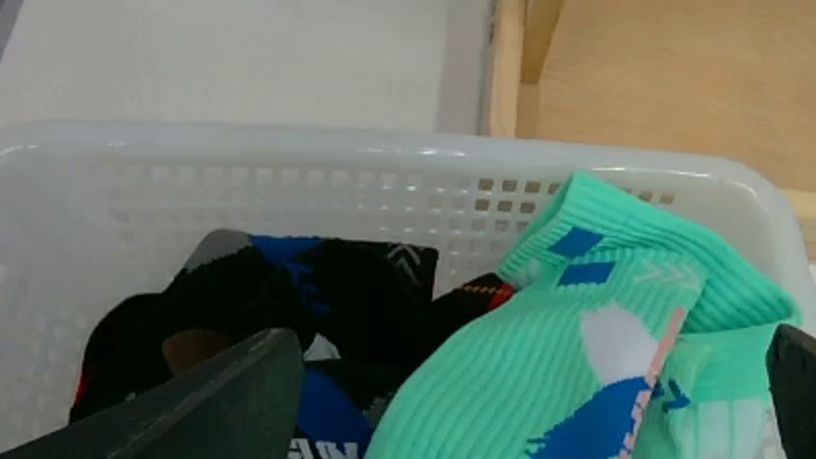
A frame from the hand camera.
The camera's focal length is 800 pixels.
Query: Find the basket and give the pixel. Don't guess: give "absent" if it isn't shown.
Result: (x=101, y=193)
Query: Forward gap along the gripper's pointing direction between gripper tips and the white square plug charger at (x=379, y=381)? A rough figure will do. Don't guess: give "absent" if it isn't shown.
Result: absent
